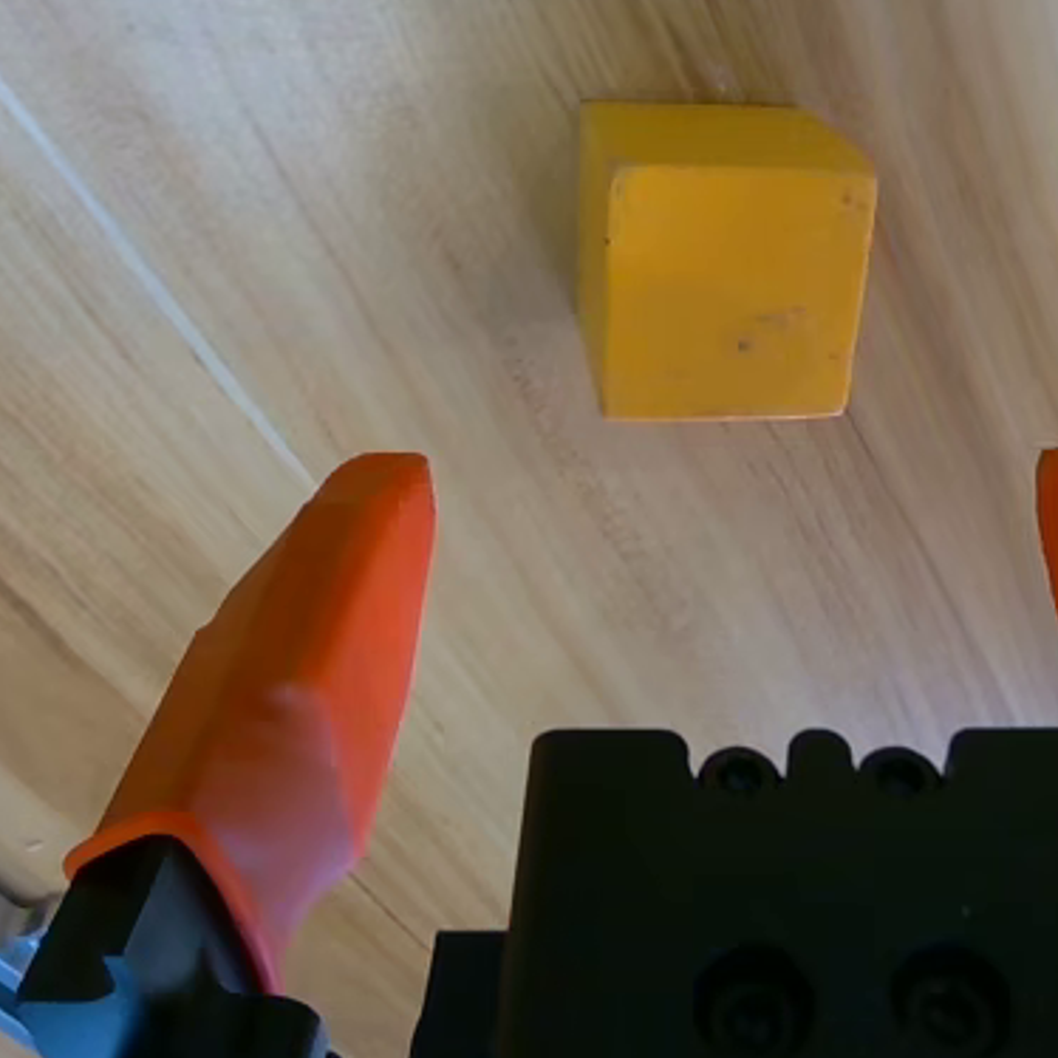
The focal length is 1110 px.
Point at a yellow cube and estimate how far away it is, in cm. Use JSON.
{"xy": [722, 261], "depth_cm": 16.2}
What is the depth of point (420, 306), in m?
0.197
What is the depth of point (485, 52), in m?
0.178
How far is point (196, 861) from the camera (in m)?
0.087
